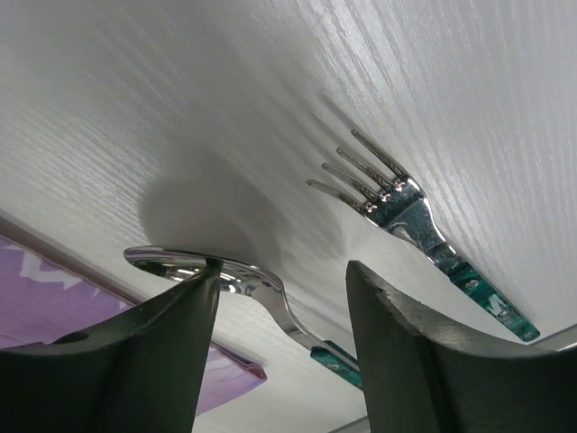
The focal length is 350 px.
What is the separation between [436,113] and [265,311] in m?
0.12

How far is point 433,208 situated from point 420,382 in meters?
0.09

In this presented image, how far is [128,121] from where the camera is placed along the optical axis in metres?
0.10

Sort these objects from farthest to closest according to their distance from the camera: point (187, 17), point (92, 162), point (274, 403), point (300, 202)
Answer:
point (274, 403)
point (300, 202)
point (92, 162)
point (187, 17)

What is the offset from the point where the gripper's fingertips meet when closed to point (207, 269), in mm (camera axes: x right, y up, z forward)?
(-27, 1, -13)

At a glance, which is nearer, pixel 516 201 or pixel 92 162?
pixel 92 162

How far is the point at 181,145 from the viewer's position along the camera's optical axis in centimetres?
11.2

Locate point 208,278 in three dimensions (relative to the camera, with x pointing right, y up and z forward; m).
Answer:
(-0.030, -0.022, 0.132)

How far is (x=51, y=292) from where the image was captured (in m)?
0.14

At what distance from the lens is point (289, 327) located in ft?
0.56

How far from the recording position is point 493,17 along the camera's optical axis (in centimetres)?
10.2

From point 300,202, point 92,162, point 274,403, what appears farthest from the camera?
point 274,403

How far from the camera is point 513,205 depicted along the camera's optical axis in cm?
15.4

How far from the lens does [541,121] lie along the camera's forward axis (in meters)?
0.13

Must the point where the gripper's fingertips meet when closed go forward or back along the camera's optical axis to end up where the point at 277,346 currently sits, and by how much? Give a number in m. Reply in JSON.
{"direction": "forward", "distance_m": 0.044}

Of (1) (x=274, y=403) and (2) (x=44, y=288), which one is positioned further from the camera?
(1) (x=274, y=403)

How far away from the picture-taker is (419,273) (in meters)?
0.17

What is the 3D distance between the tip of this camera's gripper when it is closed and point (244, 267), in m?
0.01

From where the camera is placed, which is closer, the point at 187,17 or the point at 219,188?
the point at 187,17

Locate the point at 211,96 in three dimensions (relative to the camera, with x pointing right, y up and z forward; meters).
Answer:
(-0.023, 0.036, 0.104)

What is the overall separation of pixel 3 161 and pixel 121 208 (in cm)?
3.5

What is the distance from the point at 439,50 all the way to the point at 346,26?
0.03 metres

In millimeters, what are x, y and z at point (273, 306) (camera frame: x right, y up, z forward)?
(-7, -40, 161)

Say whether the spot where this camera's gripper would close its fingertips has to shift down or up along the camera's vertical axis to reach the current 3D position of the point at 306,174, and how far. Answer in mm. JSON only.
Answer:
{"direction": "up", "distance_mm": 36}

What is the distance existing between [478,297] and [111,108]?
0.18 metres

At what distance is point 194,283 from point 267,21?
81mm

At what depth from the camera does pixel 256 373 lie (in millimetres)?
201
